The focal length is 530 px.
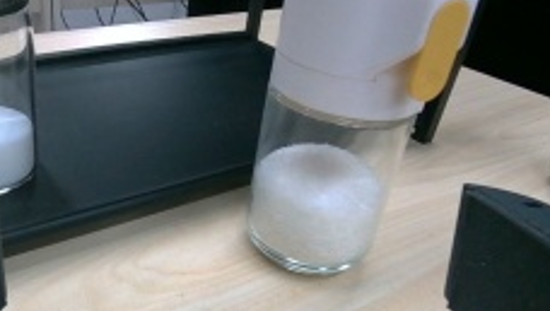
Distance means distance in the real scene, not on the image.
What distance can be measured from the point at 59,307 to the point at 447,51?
0.553 feet

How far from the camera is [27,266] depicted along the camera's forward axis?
0.21 meters

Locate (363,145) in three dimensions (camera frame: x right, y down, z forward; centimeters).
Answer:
(3.1, -0.3, 20.4)

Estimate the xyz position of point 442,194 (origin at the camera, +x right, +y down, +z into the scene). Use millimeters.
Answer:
(96, 23, 328)

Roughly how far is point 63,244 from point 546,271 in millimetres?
201

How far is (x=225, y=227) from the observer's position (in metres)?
0.26

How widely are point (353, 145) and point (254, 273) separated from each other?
2.96 inches

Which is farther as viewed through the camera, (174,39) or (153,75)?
(174,39)

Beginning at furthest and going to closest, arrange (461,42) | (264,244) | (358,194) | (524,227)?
(264,244)
(358,194)
(461,42)
(524,227)

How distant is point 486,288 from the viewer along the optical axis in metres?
0.09

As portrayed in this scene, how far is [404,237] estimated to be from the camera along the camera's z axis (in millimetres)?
282

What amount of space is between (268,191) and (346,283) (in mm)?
56

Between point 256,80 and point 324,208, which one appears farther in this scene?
point 256,80

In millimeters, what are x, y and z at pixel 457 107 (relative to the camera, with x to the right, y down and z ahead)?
(145, -39, 460)

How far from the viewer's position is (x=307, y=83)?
0.20 m

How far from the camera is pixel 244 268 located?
23.7cm

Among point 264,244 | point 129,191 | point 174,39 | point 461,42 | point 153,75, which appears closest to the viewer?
point 461,42

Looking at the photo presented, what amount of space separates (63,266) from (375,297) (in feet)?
0.45

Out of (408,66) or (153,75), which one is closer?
(408,66)

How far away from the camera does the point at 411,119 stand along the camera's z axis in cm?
21.0

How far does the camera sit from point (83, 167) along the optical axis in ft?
0.88

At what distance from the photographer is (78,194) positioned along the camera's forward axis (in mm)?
247

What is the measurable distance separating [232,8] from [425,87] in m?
1.44
